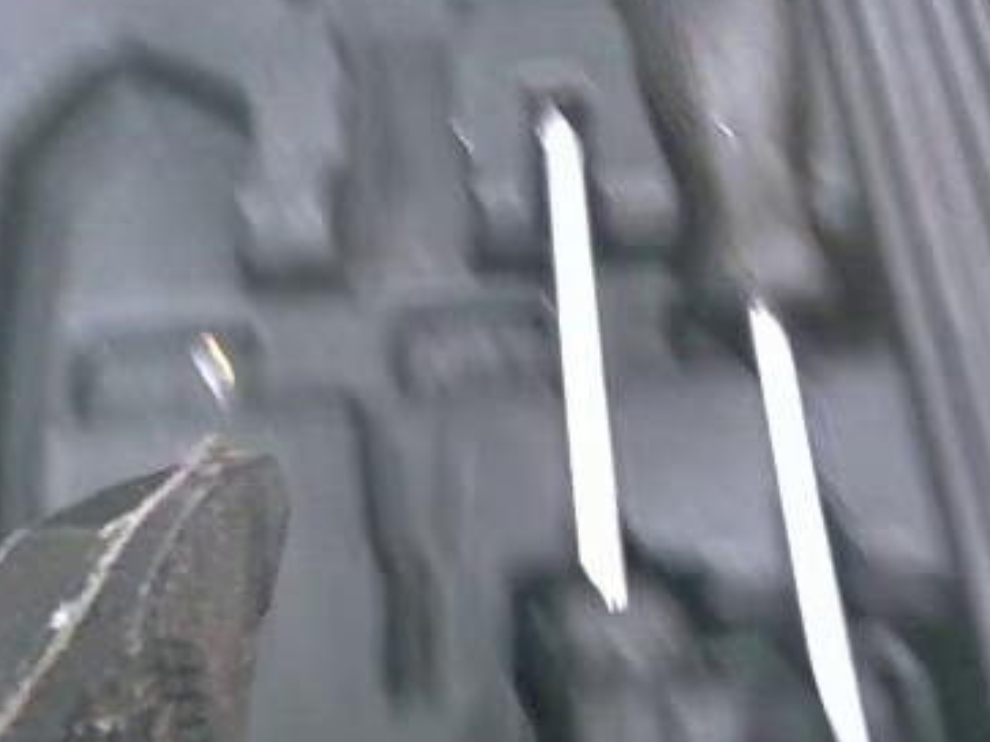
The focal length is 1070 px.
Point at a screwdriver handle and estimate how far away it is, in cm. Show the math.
Location: (713, 28)
Endpoints: (655, 106), (796, 78)
Apparent span = √((796 − 655)² + (106 − 78)²) = 144 px
Actual span ≈ 2.2 cm
Depth = focal length × actual span / apparent span = 1070 × 2.2 / 144 = 16.3 cm
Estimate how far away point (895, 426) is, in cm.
14.3
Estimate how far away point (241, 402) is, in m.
0.153
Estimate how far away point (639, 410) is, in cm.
14.7
